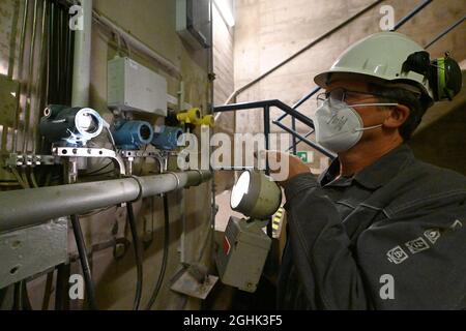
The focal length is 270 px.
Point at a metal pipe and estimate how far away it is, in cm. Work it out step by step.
Location: (138, 44)
Edges: (93, 12), (181, 76)
Span in the image = sqrt((181 - 93)^2 + (76 - 12)^2) = 109 px
True span: about 32.2 cm
Depth = focal length * true span / span in the image = 270 * 32.2 / 109 = 79.8 cm
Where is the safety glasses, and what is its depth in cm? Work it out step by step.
Location: (348, 97)
Edges: (317, 96), (397, 103)
Span in the image = sqrt((397 - 317)^2 + (103 - 96)^2) = 80 px
True span: about 17.6 cm
Depth = focal length * true span / span in the image = 270 * 17.6 / 80 = 59.4 cm
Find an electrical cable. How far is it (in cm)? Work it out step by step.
Location: (165, 254)
Edges: (149, 309), (166, 194)
Span in the image = sqrt((166 - 149)^2 + (309 - 194)^2) = 116 px
True span: about 36.5 cm
Depth = focal length * true span / span in the image = 270 * 36.5 / 116 = 85.0 cm
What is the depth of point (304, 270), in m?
0.463
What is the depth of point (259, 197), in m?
0.596
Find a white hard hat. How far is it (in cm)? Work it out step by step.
Location: (379, 61)
Edges: (314, 78), (424, 50)
Span in the image = sqrt((424 - 314)^2 + (78 - 50)^2) = 114 px
True span: about 24.1 cm
Depth = focal length * true span / span in the image = 270 * 24.1 / 114 = 57.1 cm
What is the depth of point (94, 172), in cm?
68.1
